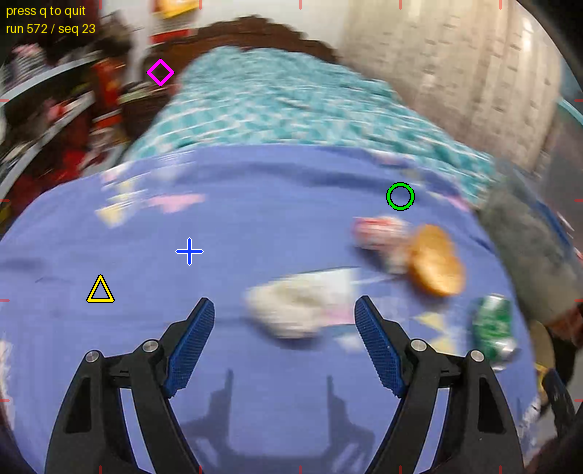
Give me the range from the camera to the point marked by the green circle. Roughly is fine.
Approximately 0.38 metres.
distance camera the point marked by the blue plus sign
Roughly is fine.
0.25 metres from the camera.
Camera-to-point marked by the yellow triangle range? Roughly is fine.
0.19 metres or so.
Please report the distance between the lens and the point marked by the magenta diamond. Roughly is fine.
Maybe 1.23 metres.
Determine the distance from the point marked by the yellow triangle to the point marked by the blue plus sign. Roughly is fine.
roughly 0.12 metres
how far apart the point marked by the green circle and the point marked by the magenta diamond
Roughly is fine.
Estimated: 2.05 metres.
